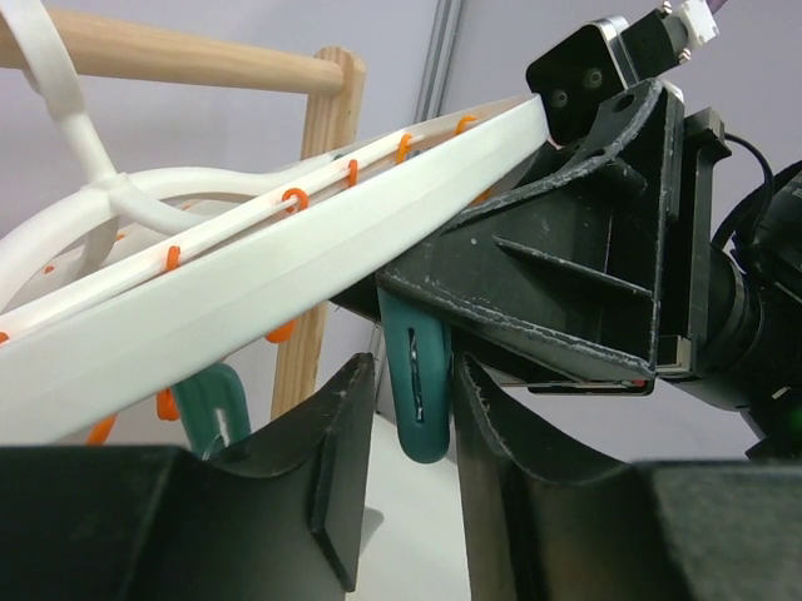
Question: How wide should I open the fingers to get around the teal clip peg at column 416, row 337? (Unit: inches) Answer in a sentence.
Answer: In reality, the teal clip peg at column 416, row 337 is 0.6 inches wide.

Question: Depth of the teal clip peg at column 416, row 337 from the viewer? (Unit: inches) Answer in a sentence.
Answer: The teal clip peg at column 416, row 337 has a depth from the camera of 5.0 inches.

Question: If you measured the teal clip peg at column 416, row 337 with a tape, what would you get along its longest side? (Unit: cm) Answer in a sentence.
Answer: The real-world length of the teal clip peg at column 416, row 337 comes to approximately 4.2 centimetres.

